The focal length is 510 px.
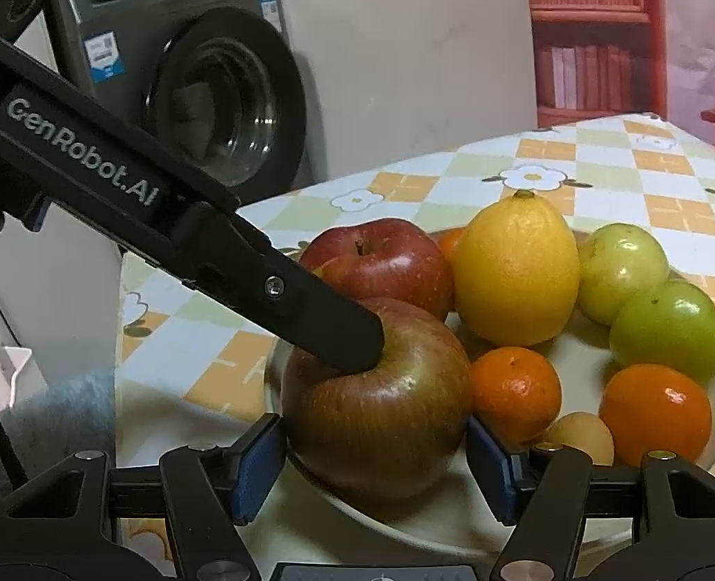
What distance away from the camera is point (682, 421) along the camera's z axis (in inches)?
5.49

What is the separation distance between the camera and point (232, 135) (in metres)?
1.181

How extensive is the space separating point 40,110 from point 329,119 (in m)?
1.279

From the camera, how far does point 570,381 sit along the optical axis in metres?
0.201

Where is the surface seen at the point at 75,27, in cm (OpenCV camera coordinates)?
(-47.5, -44.1, 68.7)

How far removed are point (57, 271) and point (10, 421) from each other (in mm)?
651

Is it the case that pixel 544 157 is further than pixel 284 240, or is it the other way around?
pixel 544 157

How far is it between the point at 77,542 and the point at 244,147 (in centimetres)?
118.3

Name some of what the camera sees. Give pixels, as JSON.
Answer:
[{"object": "washing machine", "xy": [193, 82]}]

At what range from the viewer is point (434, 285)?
201mm

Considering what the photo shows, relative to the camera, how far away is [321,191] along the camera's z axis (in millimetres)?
424

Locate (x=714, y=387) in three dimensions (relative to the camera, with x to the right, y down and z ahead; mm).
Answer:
(137, 37, 161)

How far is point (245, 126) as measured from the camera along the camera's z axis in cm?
116.6

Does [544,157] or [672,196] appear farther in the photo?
[544,157]

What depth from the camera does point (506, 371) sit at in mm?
173

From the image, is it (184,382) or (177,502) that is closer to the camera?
(177,502)

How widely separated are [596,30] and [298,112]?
28.73 inches

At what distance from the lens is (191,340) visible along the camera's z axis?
27.8 centimetres
